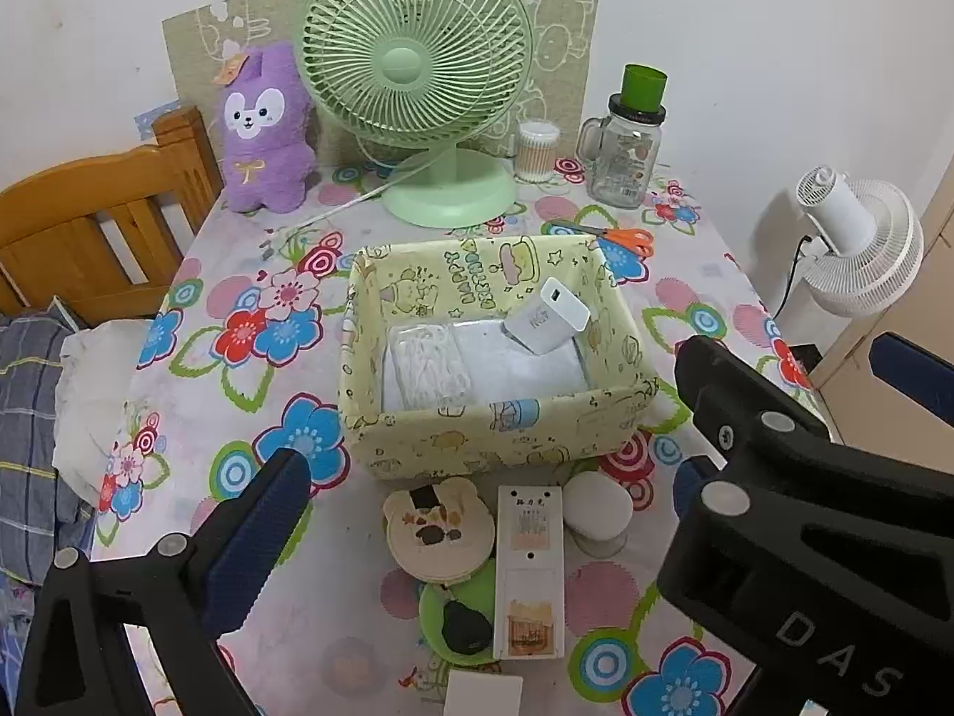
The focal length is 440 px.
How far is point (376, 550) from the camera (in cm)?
27.5
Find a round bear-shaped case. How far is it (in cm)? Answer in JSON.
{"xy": [438, 531], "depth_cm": 27.4}
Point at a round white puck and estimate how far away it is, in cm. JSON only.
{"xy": [598, 514], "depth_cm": 28.5}
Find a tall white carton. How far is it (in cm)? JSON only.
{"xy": [530, 571], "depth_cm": 24.6}
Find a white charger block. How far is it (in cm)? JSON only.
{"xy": [546, 317], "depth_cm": 34.3}
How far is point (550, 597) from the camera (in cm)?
23.5
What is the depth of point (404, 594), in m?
0.257
